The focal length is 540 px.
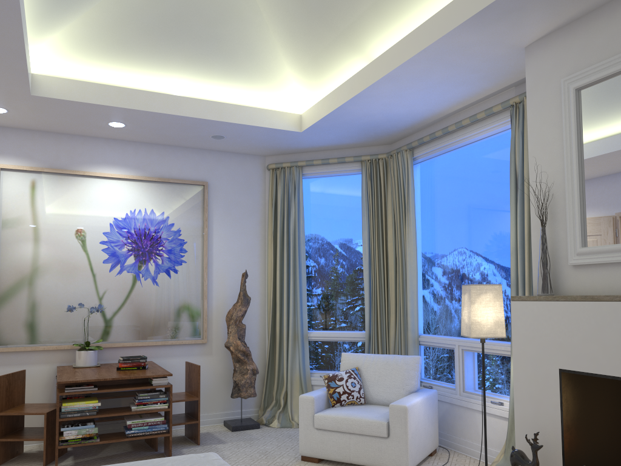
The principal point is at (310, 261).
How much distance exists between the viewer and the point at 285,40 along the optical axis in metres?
3.91

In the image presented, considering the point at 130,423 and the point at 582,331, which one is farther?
the point at 130,423

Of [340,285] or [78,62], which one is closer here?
[78,62]

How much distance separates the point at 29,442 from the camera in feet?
13.7

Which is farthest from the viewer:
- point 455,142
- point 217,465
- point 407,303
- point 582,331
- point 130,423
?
point 407,303

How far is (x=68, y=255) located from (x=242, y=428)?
204 cm

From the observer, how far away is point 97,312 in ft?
14.6

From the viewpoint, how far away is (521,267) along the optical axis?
10.9 feet

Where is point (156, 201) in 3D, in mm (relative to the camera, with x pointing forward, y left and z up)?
(4719, 1356, 528)

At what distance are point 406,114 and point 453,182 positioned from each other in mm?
647

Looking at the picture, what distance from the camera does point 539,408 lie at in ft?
8.85

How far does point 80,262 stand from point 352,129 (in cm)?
249

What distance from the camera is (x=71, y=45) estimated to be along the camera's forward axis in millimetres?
3636

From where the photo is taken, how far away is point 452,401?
400 cm

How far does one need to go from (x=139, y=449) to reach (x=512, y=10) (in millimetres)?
3756

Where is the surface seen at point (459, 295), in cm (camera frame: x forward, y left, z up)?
(408, -113, -26)

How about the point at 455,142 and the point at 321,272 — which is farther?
the point at 321,272

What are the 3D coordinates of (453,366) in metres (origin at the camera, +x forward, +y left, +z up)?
(4.03, -1.08, -0.78)

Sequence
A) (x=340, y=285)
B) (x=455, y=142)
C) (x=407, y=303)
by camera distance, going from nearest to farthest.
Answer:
(x=455, y=142)
(x=407, y=303)
(x=340, y=285)

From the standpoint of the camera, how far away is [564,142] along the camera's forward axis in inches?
105

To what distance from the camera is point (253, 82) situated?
4231 millimetres

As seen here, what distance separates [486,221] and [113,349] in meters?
3.15

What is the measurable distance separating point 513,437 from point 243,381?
2.25 meters
